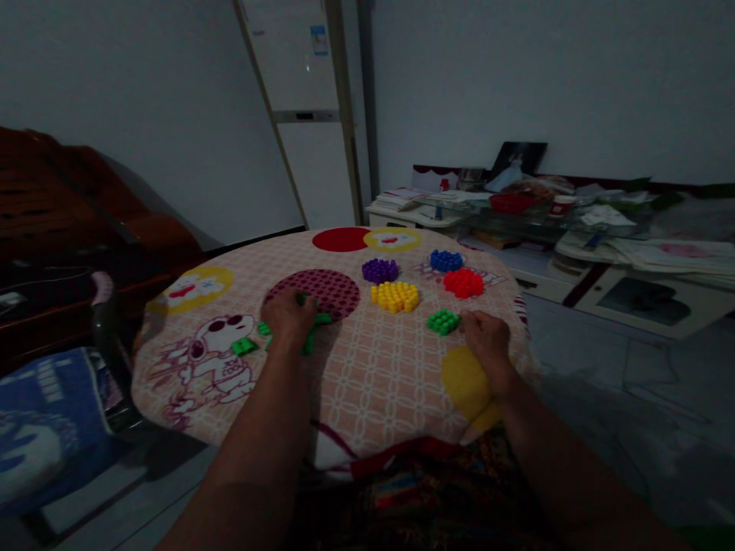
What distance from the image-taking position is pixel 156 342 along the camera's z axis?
487 millimetres

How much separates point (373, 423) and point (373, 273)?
37.9cm

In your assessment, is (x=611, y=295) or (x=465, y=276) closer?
(x=465, y=276)

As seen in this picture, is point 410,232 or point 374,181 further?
point 374,181

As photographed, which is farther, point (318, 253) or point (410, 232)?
point (410, 232)

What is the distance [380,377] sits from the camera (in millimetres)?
364

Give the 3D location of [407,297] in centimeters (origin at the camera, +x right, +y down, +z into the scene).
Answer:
(8.3, 5.9, 48.3)

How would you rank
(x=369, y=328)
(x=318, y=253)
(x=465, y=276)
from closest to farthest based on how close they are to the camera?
(x=369, y=328) < (x=465, y=276) < (x=318, y=253)

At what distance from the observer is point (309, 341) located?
1.378ft

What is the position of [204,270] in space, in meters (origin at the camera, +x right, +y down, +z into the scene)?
(-0.442, -0.015, 0.711)

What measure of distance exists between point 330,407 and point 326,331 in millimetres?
164

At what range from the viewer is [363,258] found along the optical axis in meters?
0.708

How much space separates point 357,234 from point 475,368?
26.21 inches

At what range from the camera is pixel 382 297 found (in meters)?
0.488

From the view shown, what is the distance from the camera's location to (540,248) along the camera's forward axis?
4.138 ft

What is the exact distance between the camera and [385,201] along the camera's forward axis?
1.407 m

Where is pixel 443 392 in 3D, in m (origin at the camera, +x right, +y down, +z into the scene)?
(0.111, 0.229, 0.335)

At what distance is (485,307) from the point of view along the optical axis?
478 mm

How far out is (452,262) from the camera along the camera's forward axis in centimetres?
59.2

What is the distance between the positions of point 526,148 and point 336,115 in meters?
0.995

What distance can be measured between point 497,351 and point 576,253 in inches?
33.85

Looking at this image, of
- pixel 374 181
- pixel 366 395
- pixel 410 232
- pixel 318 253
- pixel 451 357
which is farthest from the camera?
pixel 374 181

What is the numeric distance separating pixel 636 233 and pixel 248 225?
209.0 cm
